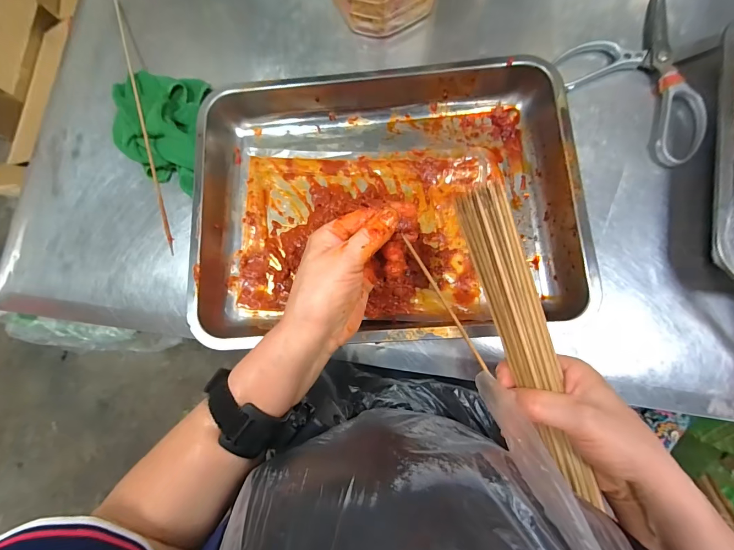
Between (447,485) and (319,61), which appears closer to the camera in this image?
(447,485)

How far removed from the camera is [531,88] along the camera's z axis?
37.9 centimetres

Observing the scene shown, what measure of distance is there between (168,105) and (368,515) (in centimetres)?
45.8

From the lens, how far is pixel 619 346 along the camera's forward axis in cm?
36.0

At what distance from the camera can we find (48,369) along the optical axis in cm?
110.6

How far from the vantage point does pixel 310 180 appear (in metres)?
0.411

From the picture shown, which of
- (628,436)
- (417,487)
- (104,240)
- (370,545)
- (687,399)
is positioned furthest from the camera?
(104,240)

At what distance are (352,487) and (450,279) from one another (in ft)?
0.803

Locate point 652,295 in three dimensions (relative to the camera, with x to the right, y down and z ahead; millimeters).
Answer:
(294, 21, 361)

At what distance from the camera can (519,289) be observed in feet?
0.844

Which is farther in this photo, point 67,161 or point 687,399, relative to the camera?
point 67,161

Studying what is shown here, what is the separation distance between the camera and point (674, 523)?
223 millimetres

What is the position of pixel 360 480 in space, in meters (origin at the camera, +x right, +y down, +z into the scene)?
(-0.003, 0.107, 0.182)

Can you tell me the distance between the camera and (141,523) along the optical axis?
0.226m

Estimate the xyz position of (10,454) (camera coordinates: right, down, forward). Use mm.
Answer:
(-1129, 567, 1109)

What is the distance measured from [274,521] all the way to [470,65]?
437mm

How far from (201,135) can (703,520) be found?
526 mm

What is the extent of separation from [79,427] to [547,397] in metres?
1.381

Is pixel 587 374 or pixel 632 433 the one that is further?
pixel 587 374

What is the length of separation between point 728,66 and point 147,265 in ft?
2.167

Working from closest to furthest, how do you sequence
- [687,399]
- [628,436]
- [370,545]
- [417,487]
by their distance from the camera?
[370,545]
[417,487]
[628,436]
[687,399]

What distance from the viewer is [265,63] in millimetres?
467

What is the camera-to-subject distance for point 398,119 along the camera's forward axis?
419 millimetres
